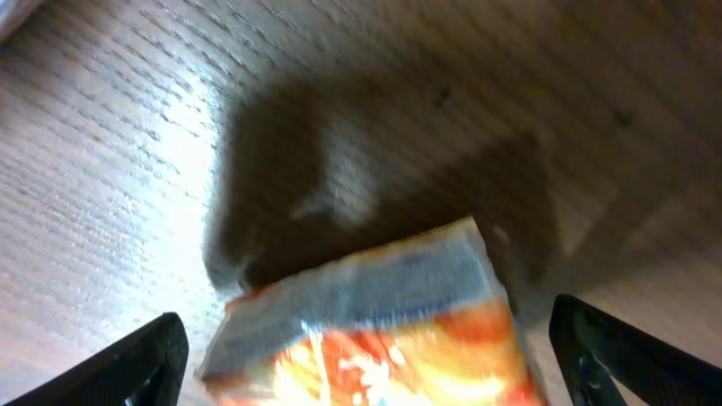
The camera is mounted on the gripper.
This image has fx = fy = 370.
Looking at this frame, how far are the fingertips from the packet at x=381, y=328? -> about 0.9 in
